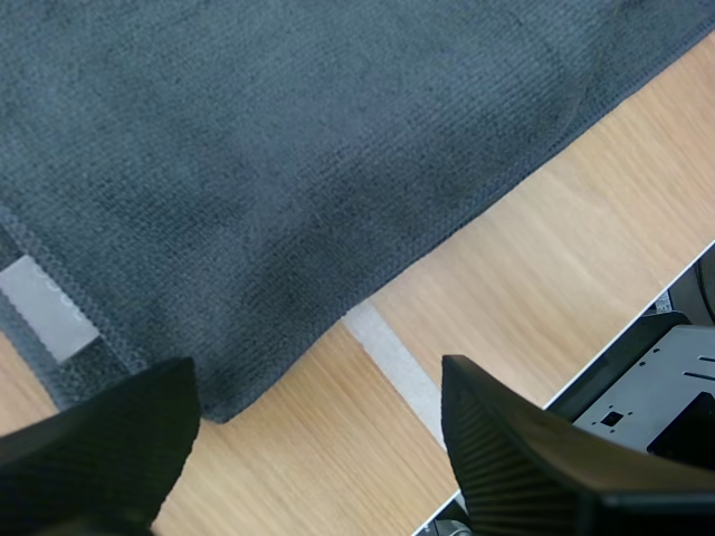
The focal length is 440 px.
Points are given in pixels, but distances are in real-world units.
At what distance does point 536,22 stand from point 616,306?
11.0 centimetres

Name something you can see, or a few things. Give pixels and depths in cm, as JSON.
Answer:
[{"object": "pale label", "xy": [44, 306], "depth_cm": 13.0}, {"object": "towel", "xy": [278, 145], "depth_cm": 14.0}]

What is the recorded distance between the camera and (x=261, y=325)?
5.18 inches

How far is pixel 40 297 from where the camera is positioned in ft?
0.429

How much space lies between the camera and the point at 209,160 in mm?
143

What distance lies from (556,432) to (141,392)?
8.0 cm

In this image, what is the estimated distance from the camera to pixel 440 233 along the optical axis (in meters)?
0.147

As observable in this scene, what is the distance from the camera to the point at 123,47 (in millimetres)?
141

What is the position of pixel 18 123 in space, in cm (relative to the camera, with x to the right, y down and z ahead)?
(-10.7, -4.3, 13.4)

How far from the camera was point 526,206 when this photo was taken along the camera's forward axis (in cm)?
16.7

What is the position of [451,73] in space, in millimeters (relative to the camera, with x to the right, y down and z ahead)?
(28, -60, 138)

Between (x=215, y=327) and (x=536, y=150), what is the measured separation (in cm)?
12.2

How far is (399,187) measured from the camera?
13.6 centimetres

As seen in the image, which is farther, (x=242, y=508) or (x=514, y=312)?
(x=514, y=312)

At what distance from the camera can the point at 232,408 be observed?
5.25 inches

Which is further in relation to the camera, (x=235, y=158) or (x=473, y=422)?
(x=235, y=158)

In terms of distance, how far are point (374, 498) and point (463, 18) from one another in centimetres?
16.7

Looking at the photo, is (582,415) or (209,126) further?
(582,415)
